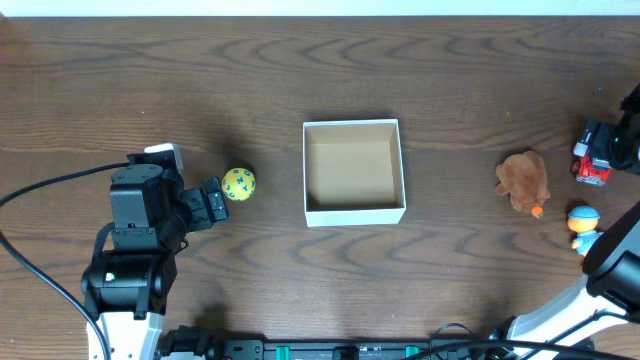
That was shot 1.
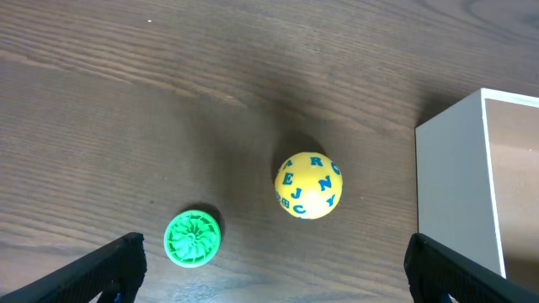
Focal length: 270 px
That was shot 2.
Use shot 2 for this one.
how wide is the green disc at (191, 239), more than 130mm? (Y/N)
N.
